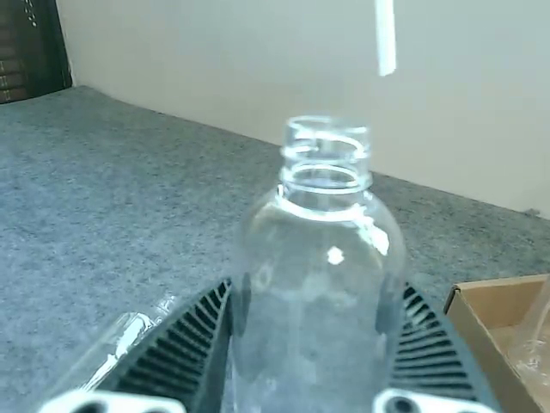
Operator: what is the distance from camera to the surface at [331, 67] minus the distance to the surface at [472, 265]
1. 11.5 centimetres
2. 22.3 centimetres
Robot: 1
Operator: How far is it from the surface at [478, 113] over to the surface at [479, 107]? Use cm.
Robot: 0.6 centimetres
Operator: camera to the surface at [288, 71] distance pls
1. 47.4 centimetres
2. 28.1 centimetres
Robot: 1
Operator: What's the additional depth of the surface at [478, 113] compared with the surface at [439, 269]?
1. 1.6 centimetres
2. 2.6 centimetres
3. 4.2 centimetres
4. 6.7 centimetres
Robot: 4
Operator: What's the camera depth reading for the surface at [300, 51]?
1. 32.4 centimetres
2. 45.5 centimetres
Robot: 2
